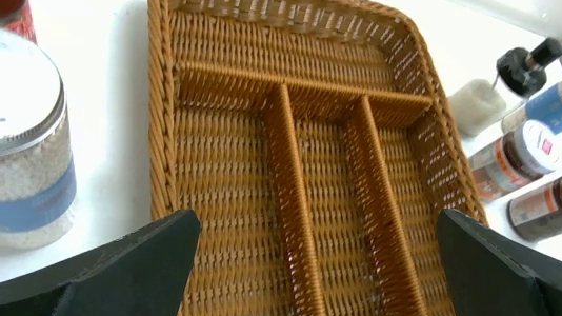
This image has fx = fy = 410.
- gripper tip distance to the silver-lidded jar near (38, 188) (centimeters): 15.1
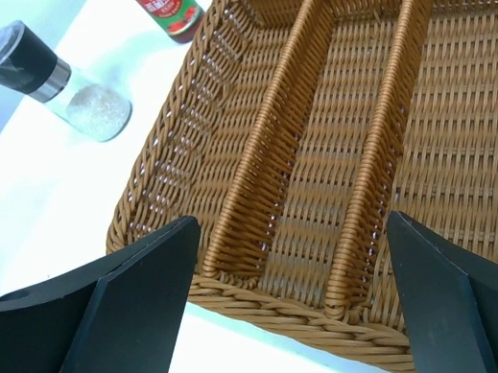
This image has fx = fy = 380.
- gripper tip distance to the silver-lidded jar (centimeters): 34.1
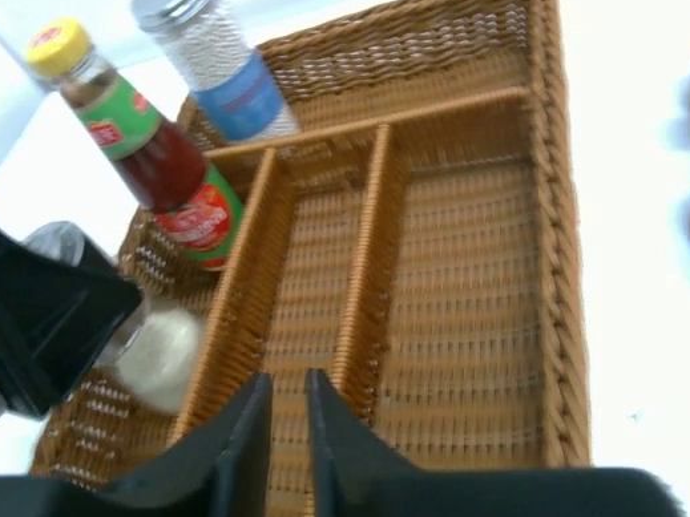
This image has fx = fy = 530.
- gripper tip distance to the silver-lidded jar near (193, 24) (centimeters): 28.3
